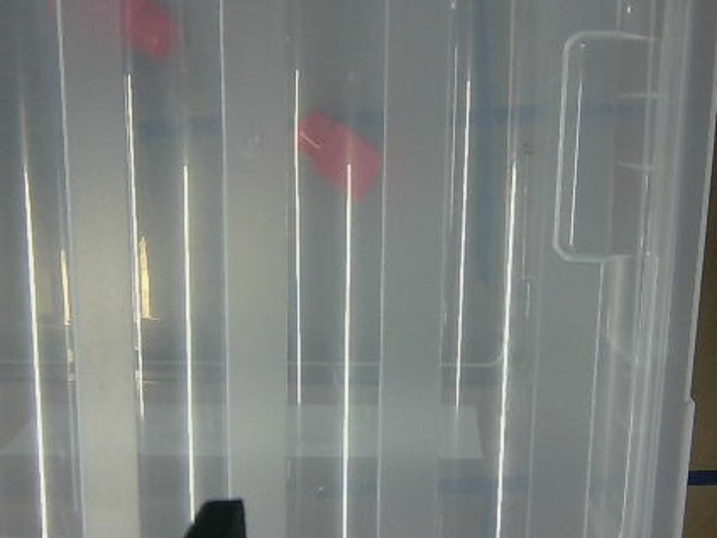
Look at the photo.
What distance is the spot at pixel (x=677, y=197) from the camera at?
29.0 cm
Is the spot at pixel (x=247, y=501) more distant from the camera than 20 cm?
yes
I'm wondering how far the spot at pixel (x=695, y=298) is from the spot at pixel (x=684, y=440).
6.5 cm
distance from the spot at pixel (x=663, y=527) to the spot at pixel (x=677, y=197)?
13.5 cm
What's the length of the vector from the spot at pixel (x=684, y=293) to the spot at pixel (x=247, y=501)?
21.8 cm
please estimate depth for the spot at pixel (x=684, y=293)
29.4 cm
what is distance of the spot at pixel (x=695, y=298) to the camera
27.6 cm
